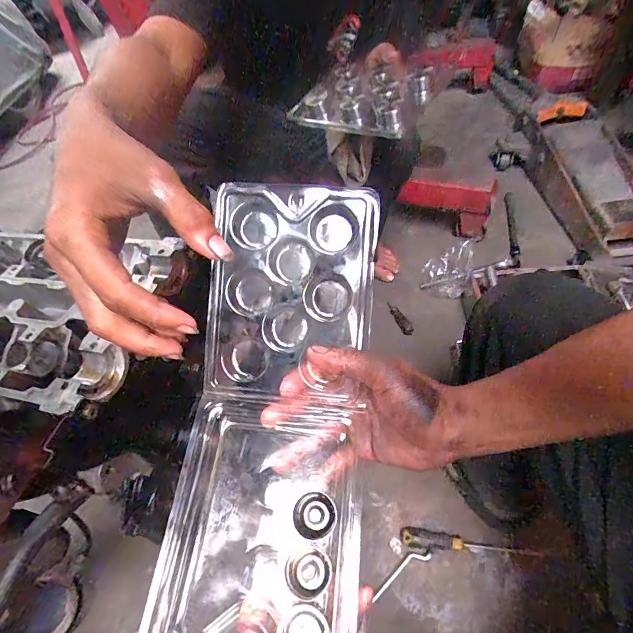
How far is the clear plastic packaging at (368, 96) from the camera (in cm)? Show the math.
Edges: (305, 94), (428, 102)
Physical size ≈ 15.5 cm
Size in pixels = √((428 - 305)² + (102 - 94)²) = 123 px
Focal length ≈ 380 px
Depth = focal length · physical size / size in pixels = 380 · 15.5 / 123 = 47.9 cm
